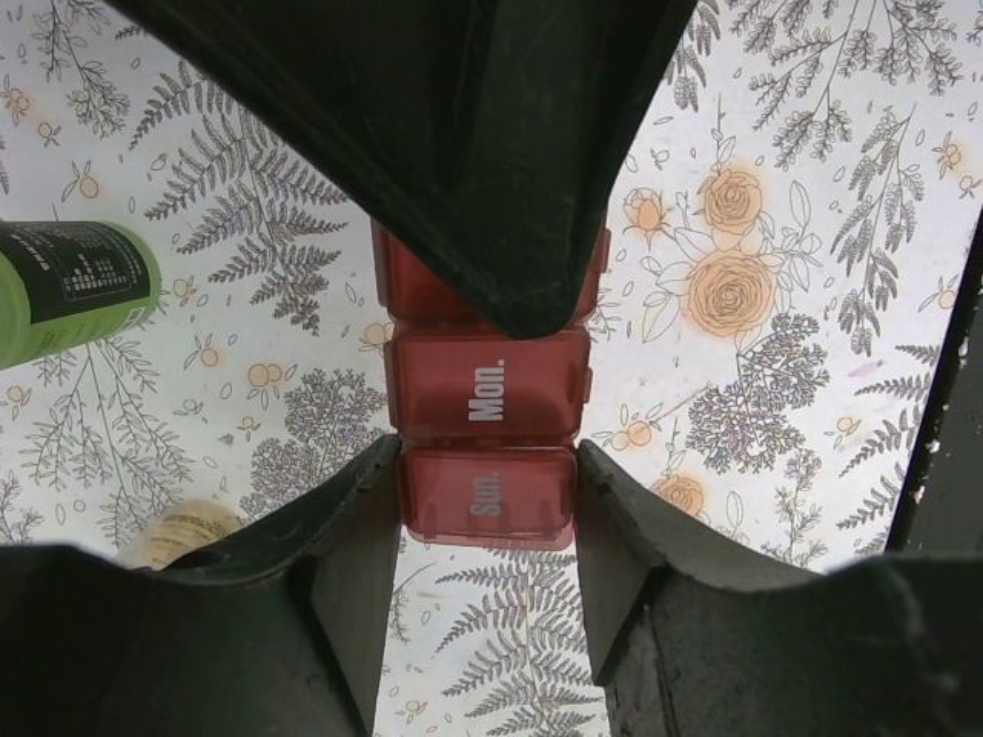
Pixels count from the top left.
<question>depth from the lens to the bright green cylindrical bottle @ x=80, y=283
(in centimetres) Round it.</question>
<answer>About 22 centimetres</answer>
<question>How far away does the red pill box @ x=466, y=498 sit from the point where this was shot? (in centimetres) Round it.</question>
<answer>About 13 centimetres</answer>
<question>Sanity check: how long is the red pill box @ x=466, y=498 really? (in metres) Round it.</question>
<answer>About 0.04 metres</answer>
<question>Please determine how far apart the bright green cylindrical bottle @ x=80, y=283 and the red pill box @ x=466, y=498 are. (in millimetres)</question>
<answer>About 178 millimetres</answer>
